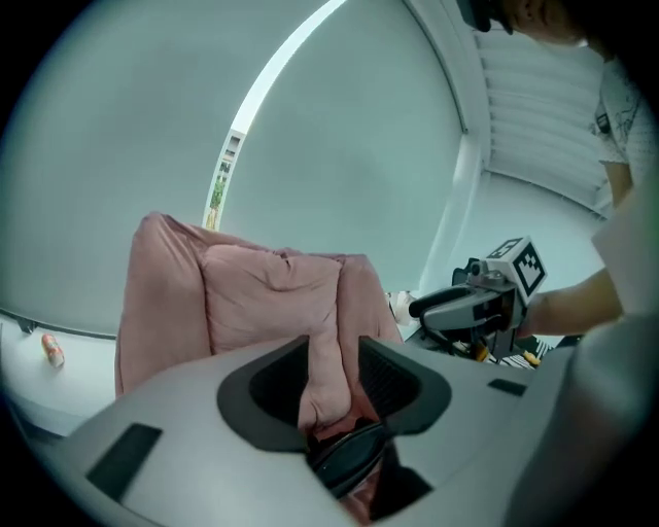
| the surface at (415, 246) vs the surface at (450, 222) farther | The surface at (450, 222). |
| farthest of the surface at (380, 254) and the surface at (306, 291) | The surface at (380, 254). |
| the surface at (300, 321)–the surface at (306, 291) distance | 78 mm. |
